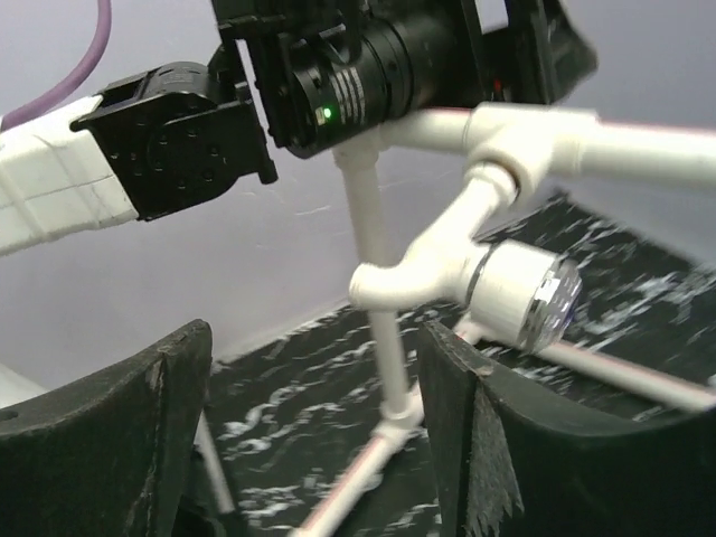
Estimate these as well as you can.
<question>Compare pixel 592,264 with pixel 44,299: which one is closer to the camera?</question>
<answer>pixel 44,299</answer>
<question>Ranking pixel 574,229 and pixel 31,488 by distance from the camera, which comes out farther?</question>
<answer>pixel 574,229</answer>
<question>How far back from the lens is pixel 69,442, in millimetres? Just the number.</question>
<answer>68</answer>
